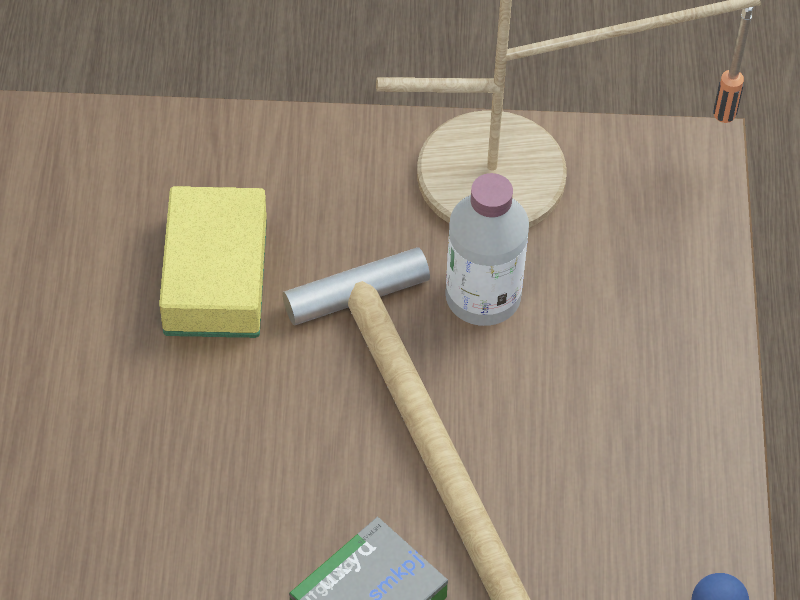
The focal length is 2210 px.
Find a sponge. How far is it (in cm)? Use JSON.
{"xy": [213, 262], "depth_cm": 165.3}
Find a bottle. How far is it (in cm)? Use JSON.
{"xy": [486, 253], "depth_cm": 159.8}
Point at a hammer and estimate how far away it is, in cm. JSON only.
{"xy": [412, 400], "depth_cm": 160.7}
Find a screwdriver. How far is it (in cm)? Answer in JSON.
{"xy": [733, 76], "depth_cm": 167.4}
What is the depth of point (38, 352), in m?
1.66
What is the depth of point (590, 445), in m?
1.62
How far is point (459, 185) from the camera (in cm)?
173.2
